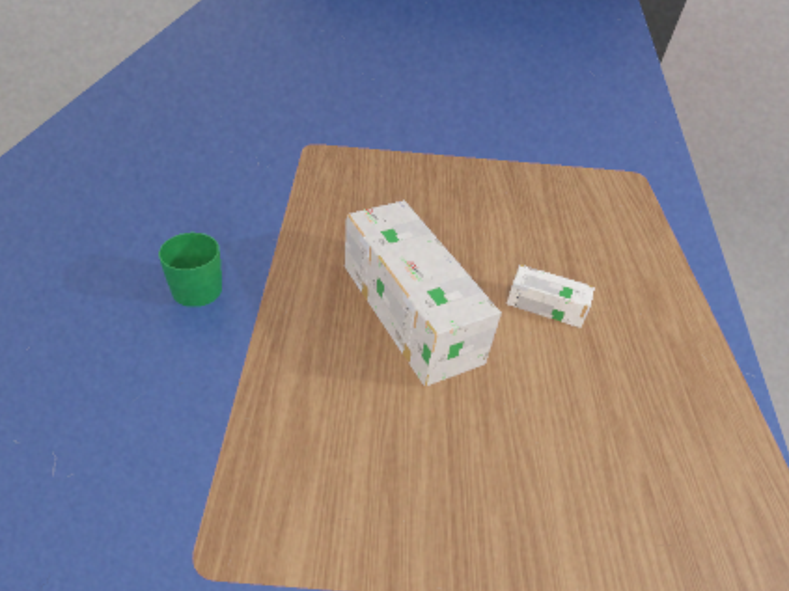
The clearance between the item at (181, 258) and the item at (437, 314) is 8.8 cm.
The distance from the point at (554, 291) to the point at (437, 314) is 10.8 cm.
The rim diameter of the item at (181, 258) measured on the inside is 3.7 cm.
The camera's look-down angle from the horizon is 44°.
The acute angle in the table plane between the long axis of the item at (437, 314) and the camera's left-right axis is 62°.
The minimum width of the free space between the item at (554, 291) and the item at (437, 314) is 4.6 cm.
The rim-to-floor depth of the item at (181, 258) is 2.9 cm.
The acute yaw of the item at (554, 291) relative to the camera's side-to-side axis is 21°.
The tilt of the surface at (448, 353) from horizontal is 90°.
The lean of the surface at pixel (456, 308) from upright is 90°.
